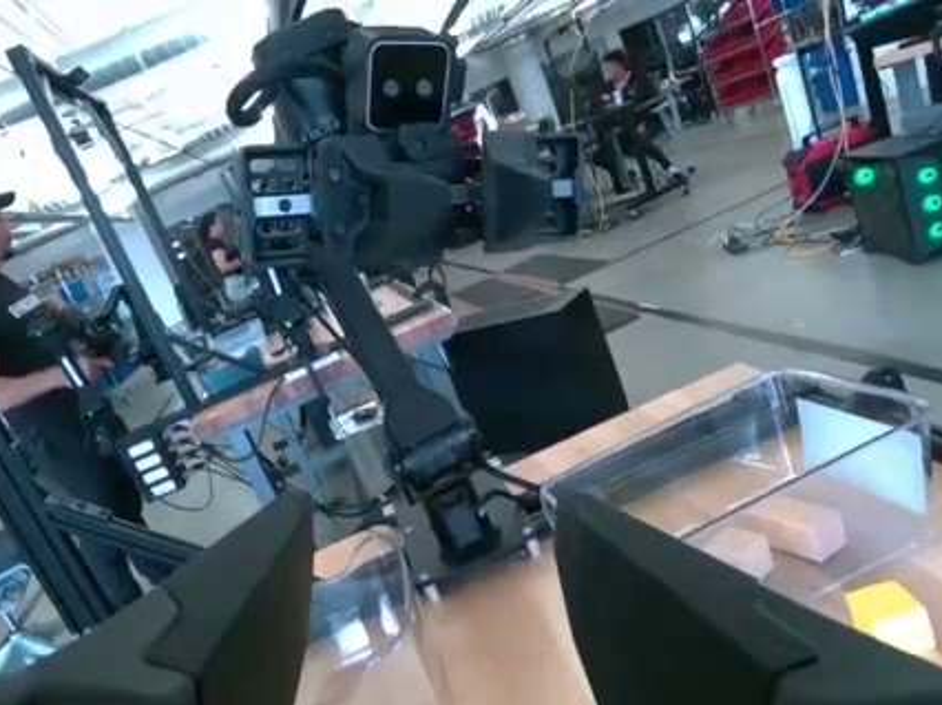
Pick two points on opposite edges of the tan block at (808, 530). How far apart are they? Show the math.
Real span ≈ 7.0 cm
Opposite edges: (748, 510), (846, 543)
Span in the image = √((846 − 748)² + (543 − 510)²) = 103 px
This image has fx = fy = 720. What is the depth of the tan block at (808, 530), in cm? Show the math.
Distance = focal length × real span / span in the image = 720 × 7.0 / 103 = 48.9 cm
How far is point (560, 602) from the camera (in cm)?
59.3
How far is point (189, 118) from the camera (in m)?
4.804
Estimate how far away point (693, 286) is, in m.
3.937
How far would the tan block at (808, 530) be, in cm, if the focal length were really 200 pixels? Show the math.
Distance = focal length × real span / span in the image = 200 × 7.0 / 103 = 13.6 cm
